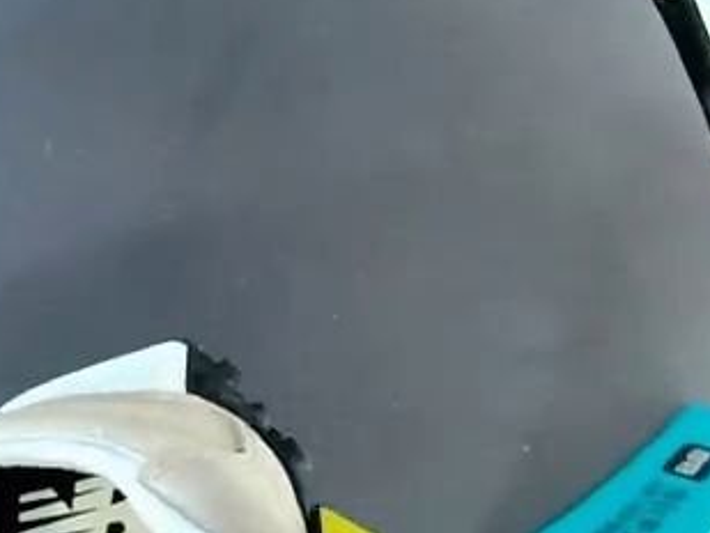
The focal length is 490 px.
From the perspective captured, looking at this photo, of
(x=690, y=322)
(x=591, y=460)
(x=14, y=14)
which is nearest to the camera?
(x=14, y=14)

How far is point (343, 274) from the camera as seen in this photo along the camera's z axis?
1.042 feet

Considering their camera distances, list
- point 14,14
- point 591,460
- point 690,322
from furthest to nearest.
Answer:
point 690,322
point 591,460
point 14,14

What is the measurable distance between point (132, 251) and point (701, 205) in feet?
2.031

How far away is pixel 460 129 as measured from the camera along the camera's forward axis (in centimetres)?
36.4

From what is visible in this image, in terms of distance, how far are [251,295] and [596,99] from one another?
39.1 cm

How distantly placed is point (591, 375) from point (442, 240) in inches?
7.58

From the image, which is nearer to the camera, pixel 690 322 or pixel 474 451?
pixel 474 451

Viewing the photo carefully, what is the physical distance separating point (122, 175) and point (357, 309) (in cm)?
17.3

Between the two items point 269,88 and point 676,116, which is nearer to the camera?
point 269,88

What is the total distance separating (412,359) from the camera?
0.329 metres

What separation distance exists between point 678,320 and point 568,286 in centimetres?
19.5

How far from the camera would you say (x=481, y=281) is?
356 mm

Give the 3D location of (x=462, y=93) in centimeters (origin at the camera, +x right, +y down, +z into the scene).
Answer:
(8.9, -14.1, 37.0)

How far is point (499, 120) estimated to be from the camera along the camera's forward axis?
0.380m

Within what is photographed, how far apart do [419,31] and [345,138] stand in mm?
126

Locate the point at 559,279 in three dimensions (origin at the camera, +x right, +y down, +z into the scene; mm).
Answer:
(173, 7, 386)

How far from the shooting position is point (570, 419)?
0.379m

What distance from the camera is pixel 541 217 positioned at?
0.385m

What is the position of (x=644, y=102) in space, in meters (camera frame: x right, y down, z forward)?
(0.338, -0.198, 0.470)

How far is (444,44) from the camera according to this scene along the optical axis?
0.370 metres

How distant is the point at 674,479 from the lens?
13.52 inches
